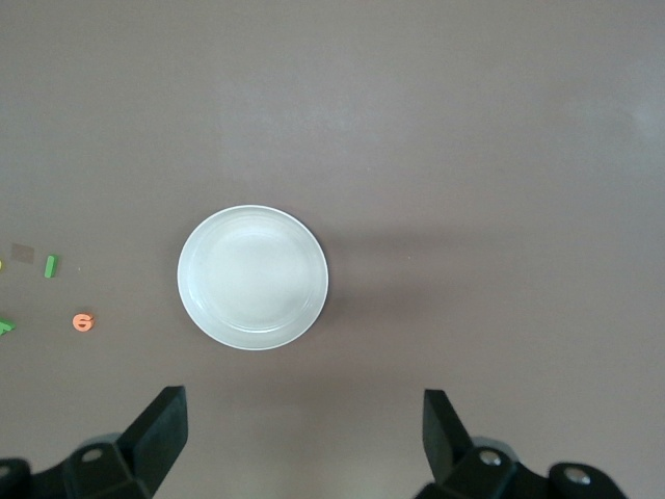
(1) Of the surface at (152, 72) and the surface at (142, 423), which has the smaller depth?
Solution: the surface at (142, 423)
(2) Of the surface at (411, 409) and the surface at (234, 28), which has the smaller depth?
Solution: the surface at (234, 28)
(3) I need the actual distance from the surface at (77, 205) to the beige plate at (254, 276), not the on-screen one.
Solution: approximately 25.2 centimeters
